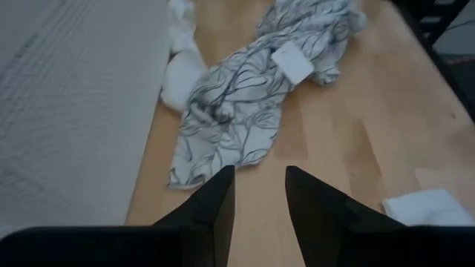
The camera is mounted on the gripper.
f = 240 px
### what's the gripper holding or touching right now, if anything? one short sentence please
it doesn't seem to be holding or touching anything.

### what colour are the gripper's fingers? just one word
black

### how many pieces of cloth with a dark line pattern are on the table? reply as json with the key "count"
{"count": 1}

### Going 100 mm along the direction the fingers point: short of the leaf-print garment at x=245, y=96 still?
Yes.

